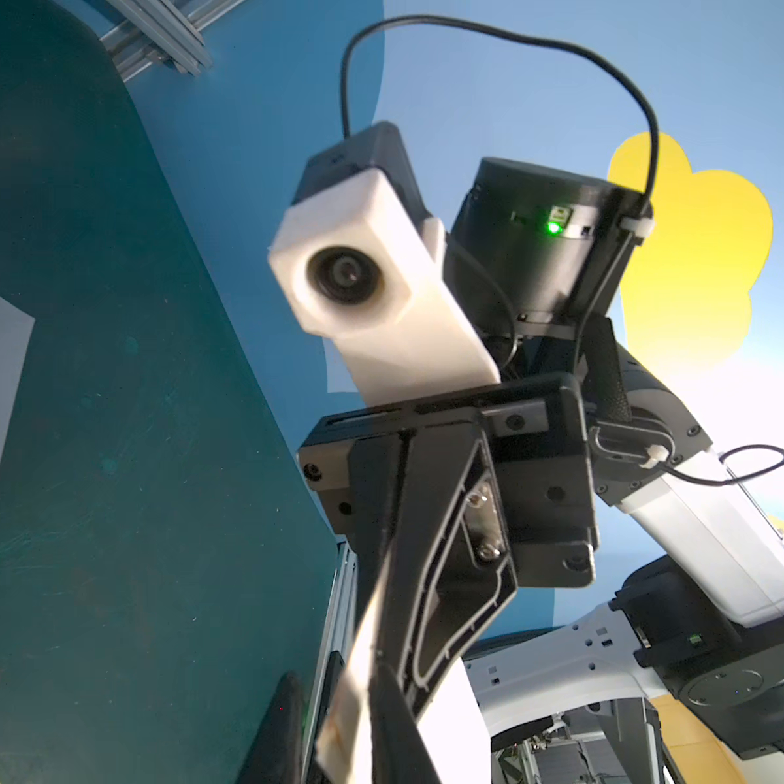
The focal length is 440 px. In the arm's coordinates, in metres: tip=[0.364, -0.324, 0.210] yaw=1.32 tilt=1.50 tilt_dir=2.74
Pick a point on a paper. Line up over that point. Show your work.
Paper: pixel (353, 705)
Spot straight below the gripper: left of the picture
Offset right in the picture ~ 0.007 m
Offset up in the picture ~ -0.003 m
Picture right, in the arm's axes = (cos(yaw), sin(yaw)) = (cos(1.32), sin(1.32)) = (0.248, 0.969)
Picture up, in the arm's axes = (-sin(yaw), cos(yaw)) = (-0.969, 0.248)
Move = offset right * picture right + offset up * picture up = 0.007 * (0.248, 0.969) + (-0.003) * (-0.969, 0.248) = (0.005, 0.006) m
New position = tip + move = (0.364, -0.324) + (0.005, 0.006) = (0.369, -0.318) m
Distance to move = sqrt(0.005**2 + 0.006**2) = 0.008 m
Already lined up (within 0.02 m)? 0.008 < 0.02, so yes
